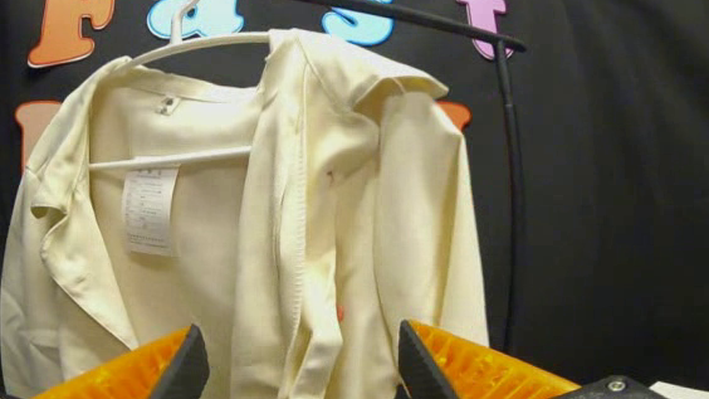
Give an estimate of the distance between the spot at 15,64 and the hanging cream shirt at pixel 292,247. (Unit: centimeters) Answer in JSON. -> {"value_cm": 101.4}
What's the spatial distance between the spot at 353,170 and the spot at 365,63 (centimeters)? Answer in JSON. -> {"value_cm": 7.4}
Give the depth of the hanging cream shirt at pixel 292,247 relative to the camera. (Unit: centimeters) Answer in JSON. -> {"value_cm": 22.3}
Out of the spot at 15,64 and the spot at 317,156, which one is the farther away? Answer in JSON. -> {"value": "spot at 15,64"}
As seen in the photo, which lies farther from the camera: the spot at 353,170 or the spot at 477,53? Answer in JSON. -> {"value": "spot at 477,53"}
